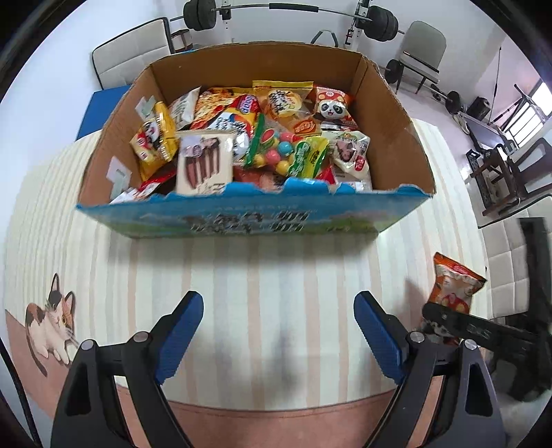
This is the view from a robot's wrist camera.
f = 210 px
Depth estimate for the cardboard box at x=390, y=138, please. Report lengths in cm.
The cardboard box at x=390, y=138 sits about 19.3 cm away.
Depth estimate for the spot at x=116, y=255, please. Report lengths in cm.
The spot at x=116, y=255 sits about 22.6 cm away.
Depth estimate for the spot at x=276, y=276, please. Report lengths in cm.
The spot at x=276, y=276 sits about 22.7 cm away.
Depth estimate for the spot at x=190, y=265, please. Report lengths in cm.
The spot at x=190, y=265 sits about 22.6 cm away.
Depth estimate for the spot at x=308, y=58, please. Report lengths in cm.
The spot at x=308, y=58 sits about 22.0 cm away.
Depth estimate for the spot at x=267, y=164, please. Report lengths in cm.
The spot at x=267, y=164 sits about 22.4 cm away.
